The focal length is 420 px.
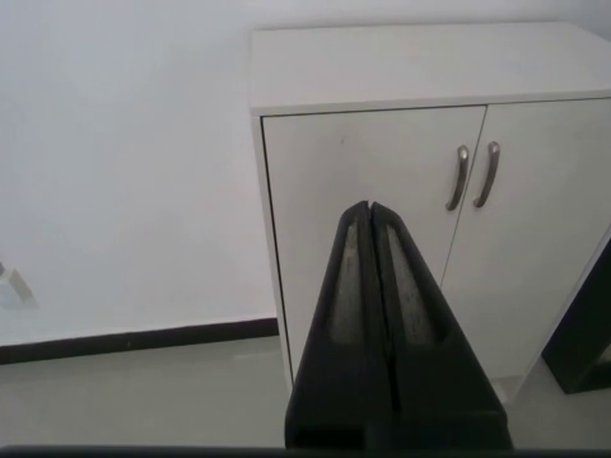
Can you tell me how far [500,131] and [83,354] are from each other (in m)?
1.096

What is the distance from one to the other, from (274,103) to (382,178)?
0.506ft

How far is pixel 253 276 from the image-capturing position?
0.977 m

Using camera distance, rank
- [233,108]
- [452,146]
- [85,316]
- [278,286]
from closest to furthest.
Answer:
[452,146]
[278,286]
[233,108]
[85,316]

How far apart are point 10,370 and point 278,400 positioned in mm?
682

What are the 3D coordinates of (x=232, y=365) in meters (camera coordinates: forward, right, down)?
(1.065, -0.185, 0.348)

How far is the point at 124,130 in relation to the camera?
0.729m

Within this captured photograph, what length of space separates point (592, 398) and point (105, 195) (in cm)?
121.1

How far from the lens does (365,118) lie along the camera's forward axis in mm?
437

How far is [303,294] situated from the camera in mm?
603

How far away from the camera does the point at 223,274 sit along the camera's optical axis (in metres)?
0.962

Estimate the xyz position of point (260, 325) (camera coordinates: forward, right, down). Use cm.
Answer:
(108.7, -11.6, 25.0)

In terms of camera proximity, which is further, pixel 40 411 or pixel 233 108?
pixel 40 411

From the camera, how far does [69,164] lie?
76.1 cm

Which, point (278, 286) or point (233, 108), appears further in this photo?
point (233, 108)

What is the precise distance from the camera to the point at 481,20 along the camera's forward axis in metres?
0.656

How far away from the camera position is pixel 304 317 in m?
0.638

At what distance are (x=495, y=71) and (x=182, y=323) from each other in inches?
35.17

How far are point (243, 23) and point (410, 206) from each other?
0.381 m

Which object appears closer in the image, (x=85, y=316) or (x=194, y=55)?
(x=194, y=55)

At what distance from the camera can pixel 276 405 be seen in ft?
3.249

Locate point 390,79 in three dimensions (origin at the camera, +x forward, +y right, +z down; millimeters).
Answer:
(469, 97, -171)

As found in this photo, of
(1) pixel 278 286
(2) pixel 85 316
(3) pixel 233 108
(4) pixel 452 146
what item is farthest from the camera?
(2) pixel 85 316
